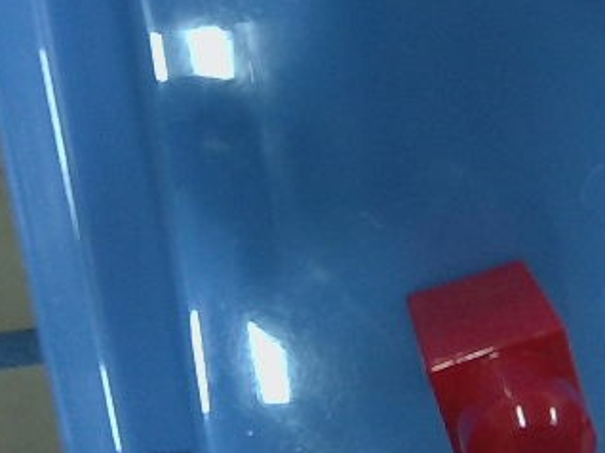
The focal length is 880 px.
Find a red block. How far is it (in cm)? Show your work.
Position in the image: (489, 330)
Edge pixels: (441, 410), (573, 369)
Span in the image = √((573 − 441)² + (410 − 369)²) = 138 px
True span ≈ 3.0 cm
Depth = focal length × true span ÷ span in the image = 880 × 3.0 ÷ 138 = 19.1 cm
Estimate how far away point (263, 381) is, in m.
0.220
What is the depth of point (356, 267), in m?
0.215
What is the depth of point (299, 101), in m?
0.202
